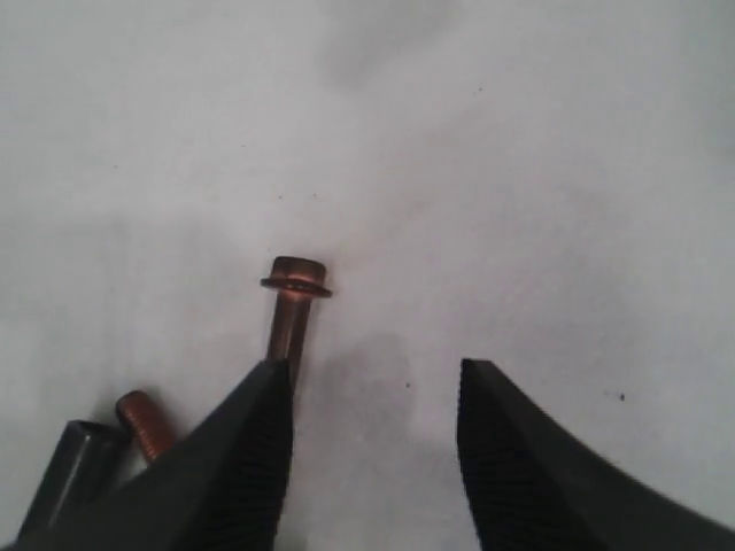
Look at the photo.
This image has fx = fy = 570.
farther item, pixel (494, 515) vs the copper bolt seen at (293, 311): The copper bolt seen at (293, 311).
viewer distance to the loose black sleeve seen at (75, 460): 138 millimeters.
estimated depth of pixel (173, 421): 153 millimeters.
